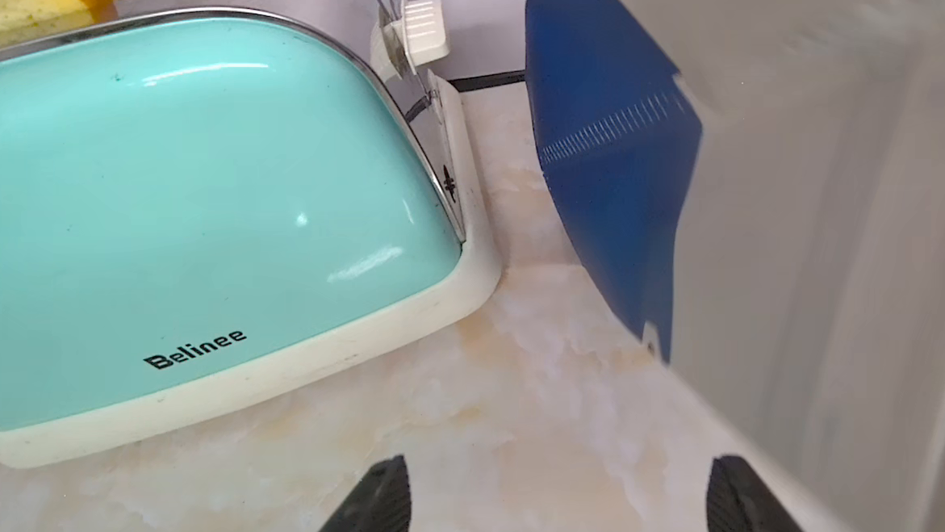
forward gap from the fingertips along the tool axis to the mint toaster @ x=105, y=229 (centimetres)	10.2
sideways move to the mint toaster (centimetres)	15.7 left
